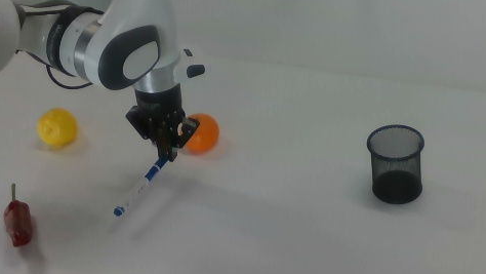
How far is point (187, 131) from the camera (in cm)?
105.9
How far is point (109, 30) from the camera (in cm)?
85.9
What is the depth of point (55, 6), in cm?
90.6
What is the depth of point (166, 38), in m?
0.941
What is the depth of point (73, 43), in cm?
86.6
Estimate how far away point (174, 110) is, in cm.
103.6
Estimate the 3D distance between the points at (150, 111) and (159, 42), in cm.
14.1
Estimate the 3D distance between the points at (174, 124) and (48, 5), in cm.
28.5
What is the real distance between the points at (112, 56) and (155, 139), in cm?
27.9
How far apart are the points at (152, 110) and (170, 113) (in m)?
0.038
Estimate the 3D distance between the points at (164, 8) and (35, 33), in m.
0.183
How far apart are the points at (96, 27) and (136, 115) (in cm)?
25.8
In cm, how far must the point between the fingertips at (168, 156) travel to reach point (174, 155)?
2.4
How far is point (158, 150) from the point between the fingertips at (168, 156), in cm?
2.8
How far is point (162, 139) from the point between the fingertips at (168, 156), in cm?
3.9
